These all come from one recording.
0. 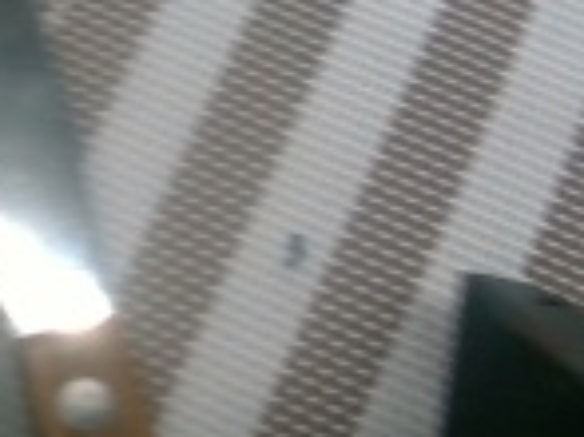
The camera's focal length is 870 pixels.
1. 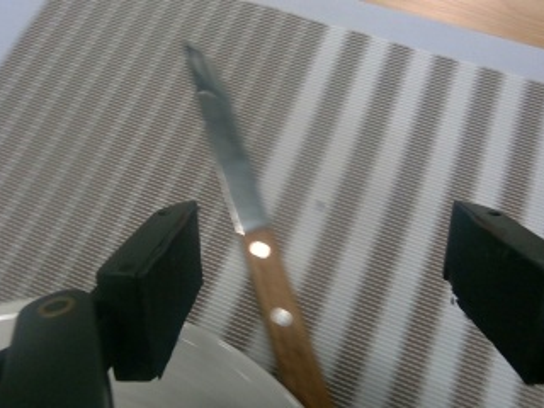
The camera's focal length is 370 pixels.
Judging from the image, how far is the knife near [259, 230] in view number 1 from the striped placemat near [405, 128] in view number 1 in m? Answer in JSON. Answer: {"value_m": 0.083}
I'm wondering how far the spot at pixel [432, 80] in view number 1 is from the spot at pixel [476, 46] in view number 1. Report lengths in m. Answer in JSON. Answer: {"value_m": 0.032}
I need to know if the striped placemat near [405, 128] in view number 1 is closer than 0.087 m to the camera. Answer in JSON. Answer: {"value": false}
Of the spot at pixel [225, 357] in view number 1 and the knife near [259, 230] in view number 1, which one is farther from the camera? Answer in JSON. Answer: {"value": "knife near [259, 230] in view number 1"}
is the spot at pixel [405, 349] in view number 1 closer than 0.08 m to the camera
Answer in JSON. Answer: {"value": false}
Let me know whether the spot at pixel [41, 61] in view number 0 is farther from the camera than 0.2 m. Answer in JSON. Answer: {"value": false}
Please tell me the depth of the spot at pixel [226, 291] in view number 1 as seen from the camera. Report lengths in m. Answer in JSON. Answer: {"value_m": 0.155}
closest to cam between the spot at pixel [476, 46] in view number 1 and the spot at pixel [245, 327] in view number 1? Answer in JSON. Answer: {"value": "spot at pixel [245, 327] in view number 1"}
